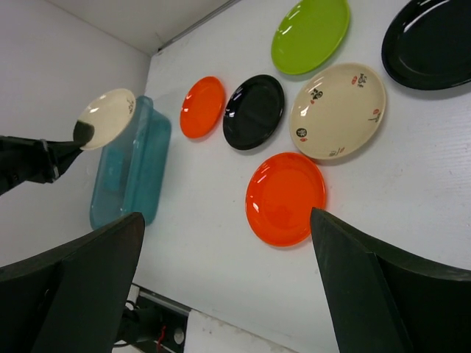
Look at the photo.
Of the black plate at pixel (255, 106) and the orange plate at pixel (285, 189), the object with the smaller distance to the gripper's fingertips is the orange plate.
In the frame, the cream plate at pixel (337, 110) relative to the black plate at pixel (255, 106) is on the right.
the on-screen vertical direction for getting the orange plate at pixel (285, 189) to the cream plate at pixel (337, 110) is up
